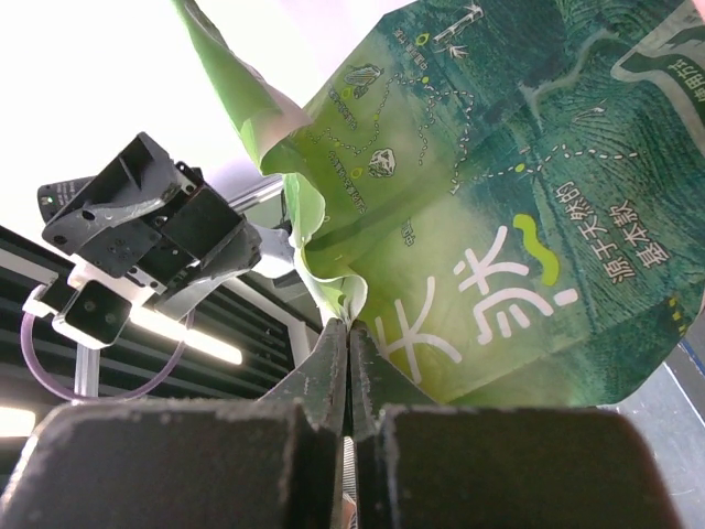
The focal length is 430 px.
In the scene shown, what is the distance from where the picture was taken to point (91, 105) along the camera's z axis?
0.658 m

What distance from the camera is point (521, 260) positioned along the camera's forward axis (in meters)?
0.125

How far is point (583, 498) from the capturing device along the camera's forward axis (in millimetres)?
30

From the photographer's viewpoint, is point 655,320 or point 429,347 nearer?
point 655,320

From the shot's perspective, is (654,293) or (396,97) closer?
(654,293)

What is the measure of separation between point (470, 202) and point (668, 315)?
6.4 centimetres

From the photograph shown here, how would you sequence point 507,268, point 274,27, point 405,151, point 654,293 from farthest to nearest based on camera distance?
point 274,27 > point 405,151 > point 507,268 > point 654,293

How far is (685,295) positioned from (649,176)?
3.1 centimetres

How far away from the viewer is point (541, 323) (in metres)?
0.118

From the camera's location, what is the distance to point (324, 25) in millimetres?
666

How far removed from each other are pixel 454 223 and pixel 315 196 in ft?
0.205

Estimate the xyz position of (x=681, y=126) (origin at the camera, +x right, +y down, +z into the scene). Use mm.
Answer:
(81, -36, 107)

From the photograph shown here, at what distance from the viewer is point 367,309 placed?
0.150 meters

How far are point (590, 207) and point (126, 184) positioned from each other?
0.912 feet

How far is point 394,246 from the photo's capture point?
15.6 cm

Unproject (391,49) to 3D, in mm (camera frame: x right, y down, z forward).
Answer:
(16, -102, 199)

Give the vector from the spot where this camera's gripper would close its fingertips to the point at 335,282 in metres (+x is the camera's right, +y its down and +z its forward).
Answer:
(-0.006, -0.015, 0.002)

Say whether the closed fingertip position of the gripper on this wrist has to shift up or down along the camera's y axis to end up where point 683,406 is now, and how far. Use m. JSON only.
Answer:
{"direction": "down", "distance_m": 0.110}

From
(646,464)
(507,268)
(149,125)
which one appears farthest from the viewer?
(149,125)

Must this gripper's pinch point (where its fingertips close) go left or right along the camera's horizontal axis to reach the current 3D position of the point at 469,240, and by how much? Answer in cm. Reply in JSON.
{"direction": "right", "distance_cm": 3.8}

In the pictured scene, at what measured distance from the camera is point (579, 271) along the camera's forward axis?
0.114 metres

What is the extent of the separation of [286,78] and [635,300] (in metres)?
0.711

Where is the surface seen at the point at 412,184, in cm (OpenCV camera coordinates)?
(2.2, -3.3, 16.9)

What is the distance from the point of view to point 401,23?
19.8cm

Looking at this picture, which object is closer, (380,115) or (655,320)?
(655,320)

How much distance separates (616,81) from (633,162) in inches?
1.16

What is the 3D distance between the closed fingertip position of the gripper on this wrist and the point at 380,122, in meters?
0.097
